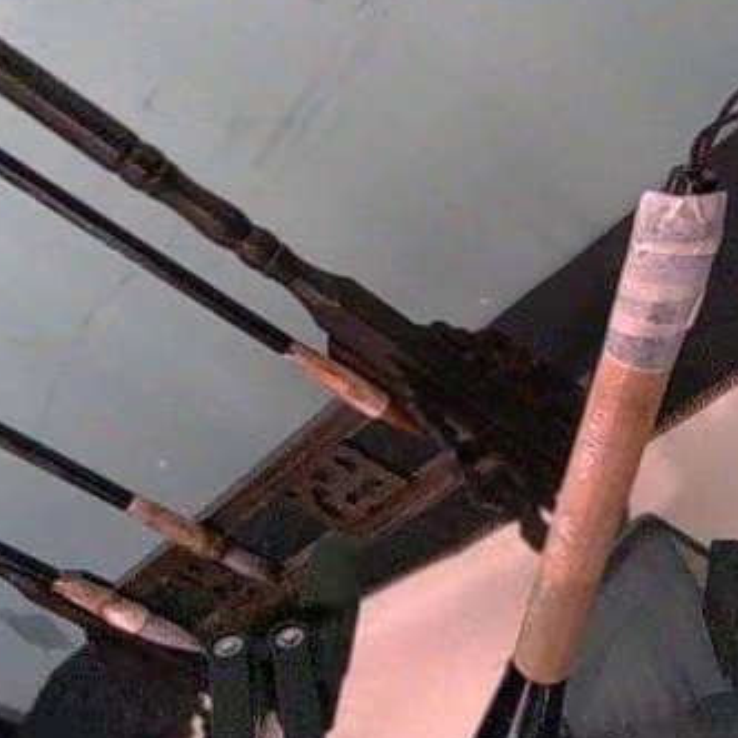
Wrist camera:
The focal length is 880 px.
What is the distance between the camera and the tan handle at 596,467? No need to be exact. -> roughly 17 centimeters
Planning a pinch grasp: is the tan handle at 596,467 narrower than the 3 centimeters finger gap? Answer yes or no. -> yes
